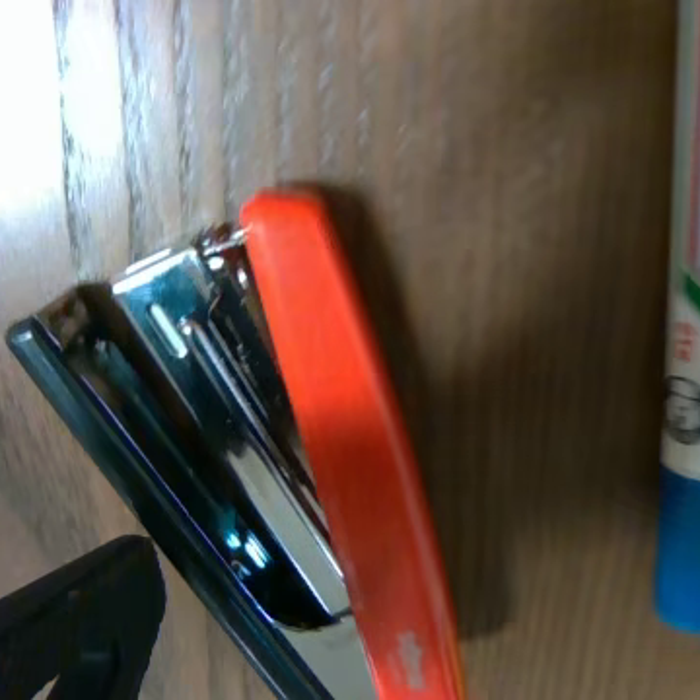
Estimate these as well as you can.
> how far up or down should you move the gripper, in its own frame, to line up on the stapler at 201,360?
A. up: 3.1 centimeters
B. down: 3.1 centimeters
A.
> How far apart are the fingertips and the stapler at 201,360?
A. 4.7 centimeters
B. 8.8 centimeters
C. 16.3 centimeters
A.
